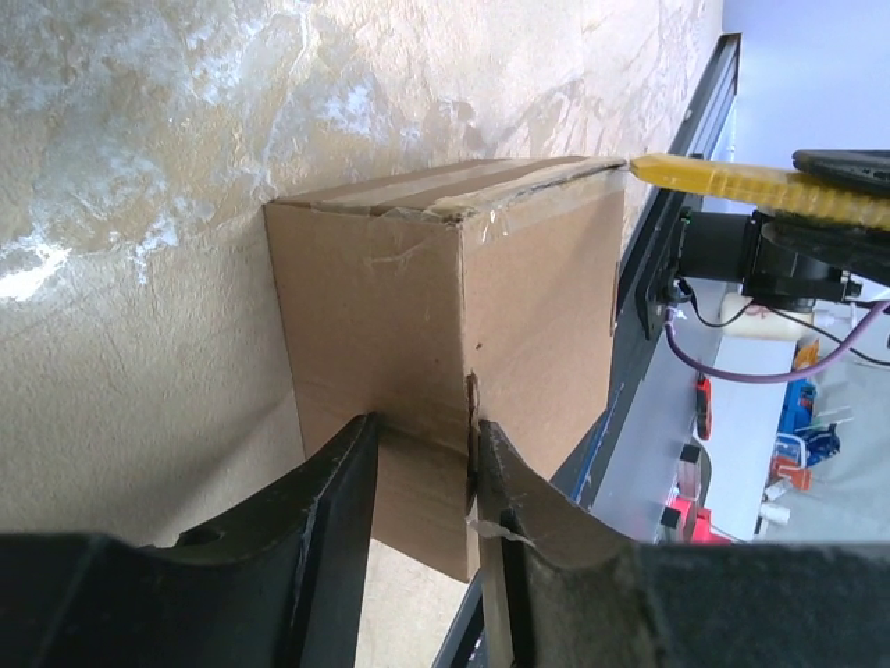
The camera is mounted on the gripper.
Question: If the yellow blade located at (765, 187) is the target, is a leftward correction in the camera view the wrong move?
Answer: yes

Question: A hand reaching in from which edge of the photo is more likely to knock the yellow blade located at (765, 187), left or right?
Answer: right

